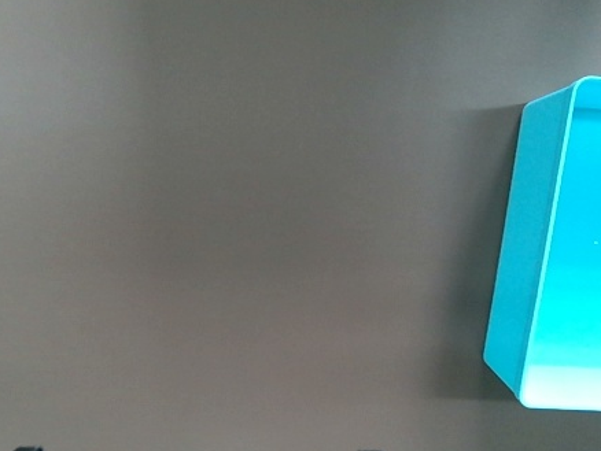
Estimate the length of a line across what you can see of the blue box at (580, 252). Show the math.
True size ≈ 33.2 cm
Endpoints: (580, 80), (580, 409)
Size in the image = 409 − 80 = 329 px
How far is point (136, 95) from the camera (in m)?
0.563
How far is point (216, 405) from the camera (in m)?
0.634
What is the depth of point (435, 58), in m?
0.562
